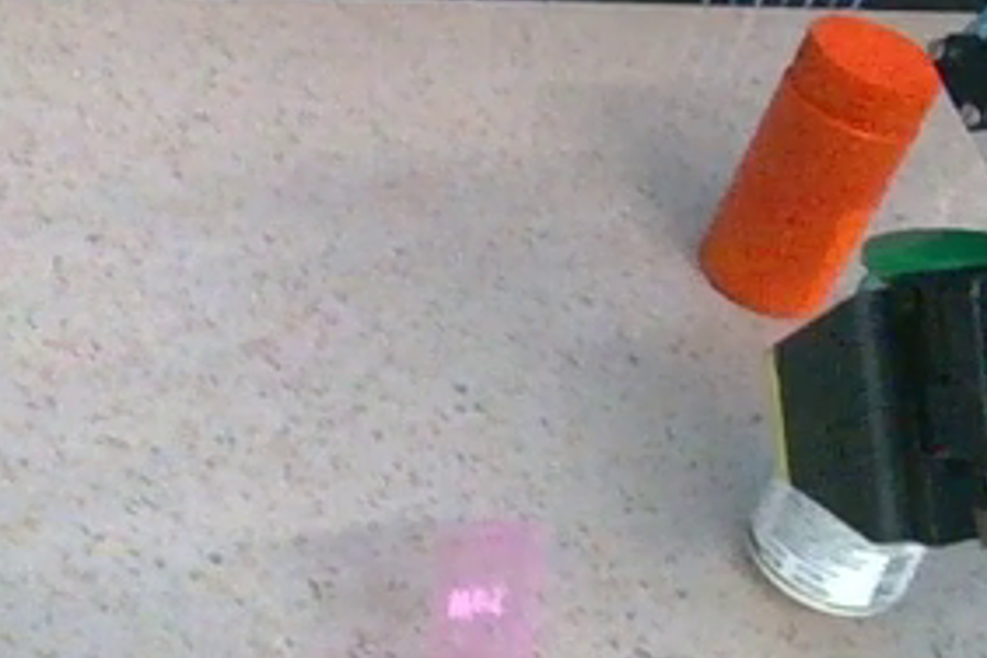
If one arm comes in from the left edge of the photo and another from the right, which arm is farther from the orange bottle seen at [852, 103], right or left? Answer in JSON.
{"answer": "left"}
If you ran np.fliplr on the photo, which side would the orange bottle seen at [852, 103] appear on, left or right? Answer in JSON.
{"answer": "left"}
